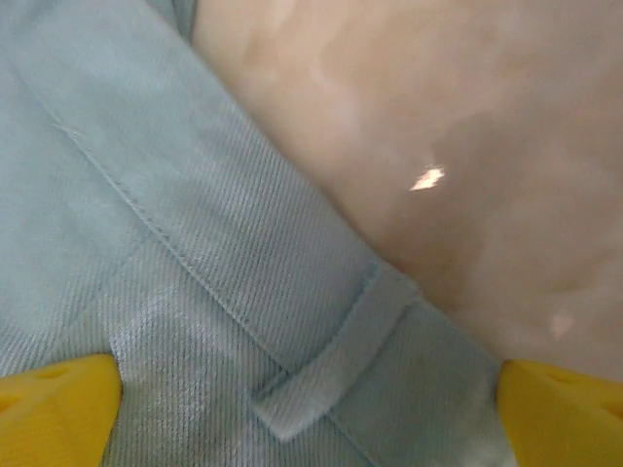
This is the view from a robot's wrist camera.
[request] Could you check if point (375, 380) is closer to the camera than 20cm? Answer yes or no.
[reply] yes
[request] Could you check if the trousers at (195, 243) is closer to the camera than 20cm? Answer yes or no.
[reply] yes
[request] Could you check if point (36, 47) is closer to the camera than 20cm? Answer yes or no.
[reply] yes
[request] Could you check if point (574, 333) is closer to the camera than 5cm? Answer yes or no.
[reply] no
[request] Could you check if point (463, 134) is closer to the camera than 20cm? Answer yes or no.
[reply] yes
